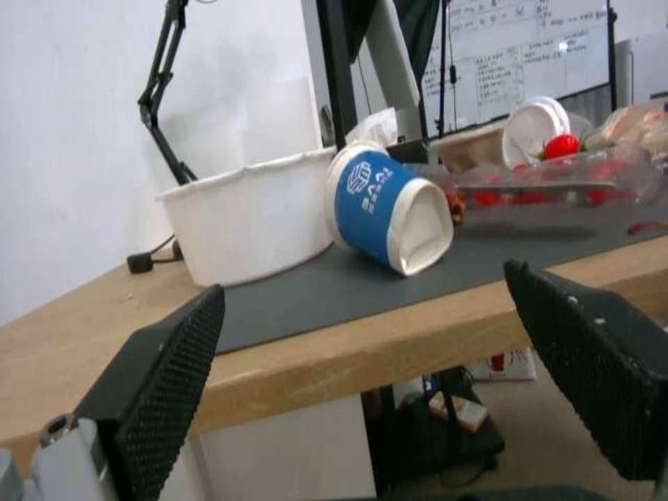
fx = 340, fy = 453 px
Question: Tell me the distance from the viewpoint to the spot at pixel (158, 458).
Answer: The depth is 3.0 in.

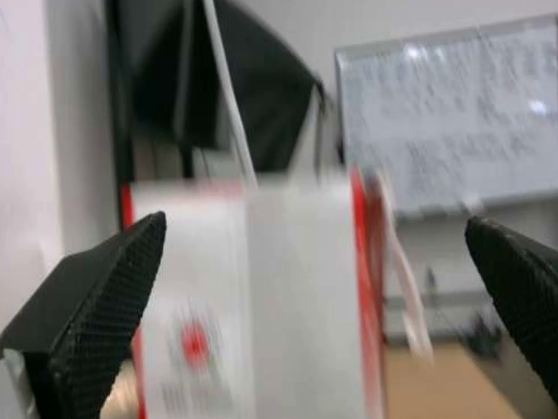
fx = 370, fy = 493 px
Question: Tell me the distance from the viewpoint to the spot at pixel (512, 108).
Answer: The depth is 93.7 in.

